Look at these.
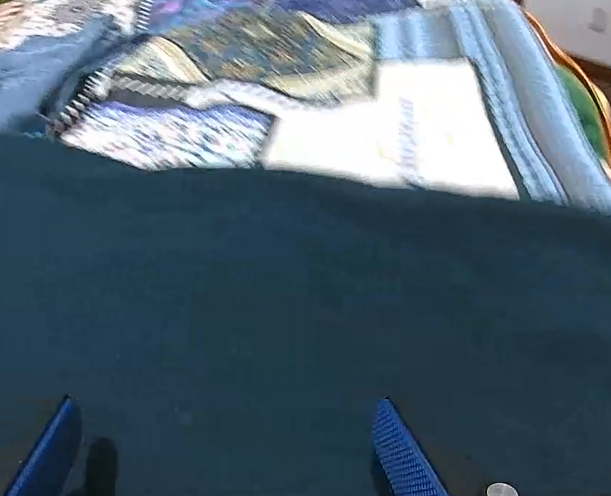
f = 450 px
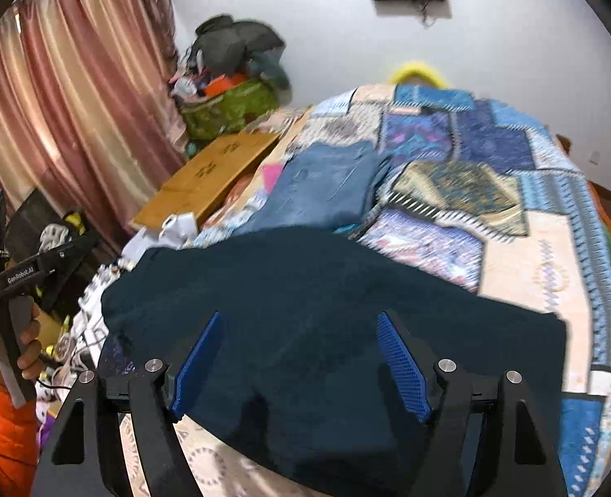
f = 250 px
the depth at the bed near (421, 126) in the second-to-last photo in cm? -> The bed near (421, 126) in the second-to-last photo sits about 30.9 centimeters away.
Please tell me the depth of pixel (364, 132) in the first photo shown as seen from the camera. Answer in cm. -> Its depth is about 31.7 centimeters.
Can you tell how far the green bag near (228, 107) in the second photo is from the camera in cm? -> Roughly 132.7 centimeters from the viewpoint.
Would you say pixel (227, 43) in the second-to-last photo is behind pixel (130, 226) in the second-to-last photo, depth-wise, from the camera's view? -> Yes
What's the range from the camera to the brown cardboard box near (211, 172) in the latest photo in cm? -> 74.1 centimeters from the camera.
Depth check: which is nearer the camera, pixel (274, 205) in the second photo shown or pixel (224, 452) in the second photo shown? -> Pixel (224, 452) in the second photo shown, I think.
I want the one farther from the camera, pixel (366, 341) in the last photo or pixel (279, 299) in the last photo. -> The more distant is pixel (279, 299) in the last photo.
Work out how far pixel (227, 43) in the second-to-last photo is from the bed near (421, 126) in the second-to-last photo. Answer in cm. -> ~21.3 centimeters
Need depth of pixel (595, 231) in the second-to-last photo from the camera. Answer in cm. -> Roughly 20.4 centimeters from the viewpoint.
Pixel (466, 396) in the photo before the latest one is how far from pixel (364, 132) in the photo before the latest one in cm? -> My estimate is 21.6 centimeters.
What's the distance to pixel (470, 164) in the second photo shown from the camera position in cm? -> I'd estimate 38.0 centimeters.
